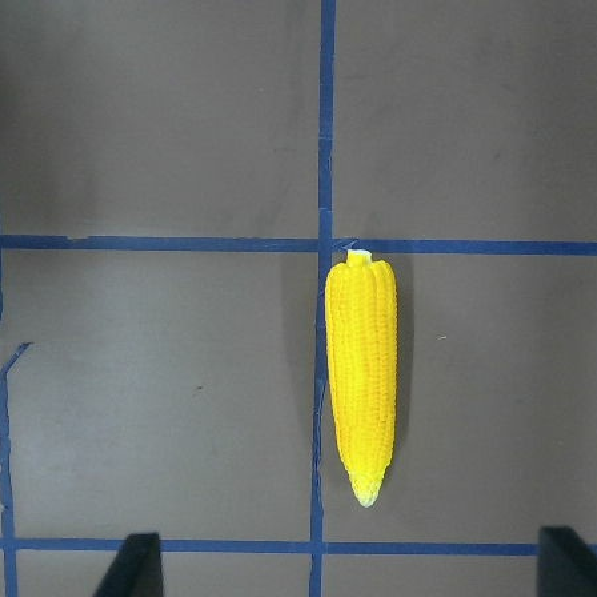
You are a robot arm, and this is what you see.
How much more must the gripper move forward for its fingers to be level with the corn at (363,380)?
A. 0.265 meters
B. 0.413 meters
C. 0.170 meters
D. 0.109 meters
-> A
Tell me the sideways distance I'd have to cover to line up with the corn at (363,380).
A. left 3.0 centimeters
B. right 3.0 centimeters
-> B
